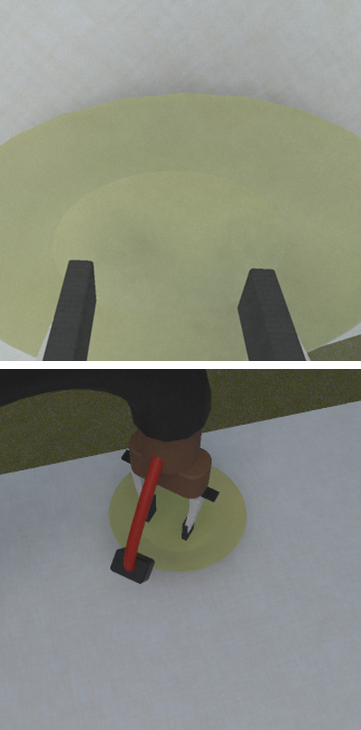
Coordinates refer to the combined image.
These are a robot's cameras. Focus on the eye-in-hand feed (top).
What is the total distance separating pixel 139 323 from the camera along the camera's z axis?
0.22 m

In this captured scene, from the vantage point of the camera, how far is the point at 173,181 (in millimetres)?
144

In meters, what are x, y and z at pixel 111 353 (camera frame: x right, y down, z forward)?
(-0.044, 0.111, 0.217)

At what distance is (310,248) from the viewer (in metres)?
0.17

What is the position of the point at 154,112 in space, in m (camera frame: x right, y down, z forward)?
(-0.008, -0.020, 0.102)

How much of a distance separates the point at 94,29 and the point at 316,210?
114 millimetres

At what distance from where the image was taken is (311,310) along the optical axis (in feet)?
0.65

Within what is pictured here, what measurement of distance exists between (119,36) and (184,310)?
0.17 m

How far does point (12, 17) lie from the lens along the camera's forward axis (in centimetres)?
10.1

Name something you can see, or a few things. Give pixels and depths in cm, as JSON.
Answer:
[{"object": "plate", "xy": [176, 226], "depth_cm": 16.2}]

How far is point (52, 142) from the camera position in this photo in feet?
0.35

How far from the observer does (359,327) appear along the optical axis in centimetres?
24.8

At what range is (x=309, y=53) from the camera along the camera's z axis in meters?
0.12

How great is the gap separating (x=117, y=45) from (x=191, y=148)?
0.04 meters
